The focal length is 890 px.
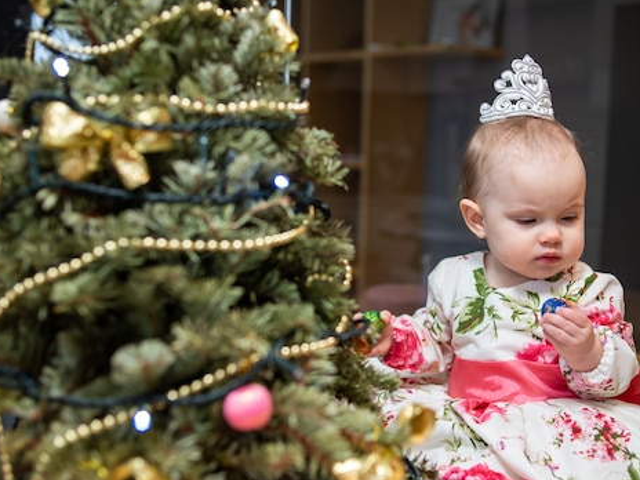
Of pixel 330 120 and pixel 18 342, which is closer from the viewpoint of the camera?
pixel 18 342

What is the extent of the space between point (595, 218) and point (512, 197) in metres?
1.81

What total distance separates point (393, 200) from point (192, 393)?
8.44 ft

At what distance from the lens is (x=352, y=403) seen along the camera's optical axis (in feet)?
3.12

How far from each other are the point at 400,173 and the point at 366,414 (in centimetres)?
254

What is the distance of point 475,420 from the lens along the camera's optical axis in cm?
112

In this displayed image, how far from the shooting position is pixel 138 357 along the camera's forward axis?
0.68 meters

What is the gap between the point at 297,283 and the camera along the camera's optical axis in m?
0.89

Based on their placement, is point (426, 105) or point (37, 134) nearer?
point (37, 134)

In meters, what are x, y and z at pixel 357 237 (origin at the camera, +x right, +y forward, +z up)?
(0.14, 3.16, 0.01)

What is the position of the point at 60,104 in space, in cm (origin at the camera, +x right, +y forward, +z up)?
(-22, 76, 12)

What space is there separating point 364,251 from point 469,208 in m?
1.96

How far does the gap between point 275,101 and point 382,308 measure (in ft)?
5.95

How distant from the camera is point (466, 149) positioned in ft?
4.13

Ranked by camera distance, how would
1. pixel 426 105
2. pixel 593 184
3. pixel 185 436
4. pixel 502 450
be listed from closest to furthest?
pixel 185 436 → pixel 502 450 → pixel 593 184 → pixel 426 105

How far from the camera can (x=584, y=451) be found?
1056 millimetres

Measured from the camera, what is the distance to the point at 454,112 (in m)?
3.28

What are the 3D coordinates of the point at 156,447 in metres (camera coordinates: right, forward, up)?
(-0.13, 0.70, -0.16)

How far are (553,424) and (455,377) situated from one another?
180mm

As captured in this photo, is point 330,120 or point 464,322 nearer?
point 464,322

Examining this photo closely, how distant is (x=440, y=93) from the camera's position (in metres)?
3.28

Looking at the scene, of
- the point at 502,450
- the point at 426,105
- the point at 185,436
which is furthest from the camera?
the point at 426,105

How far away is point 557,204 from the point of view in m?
1.14
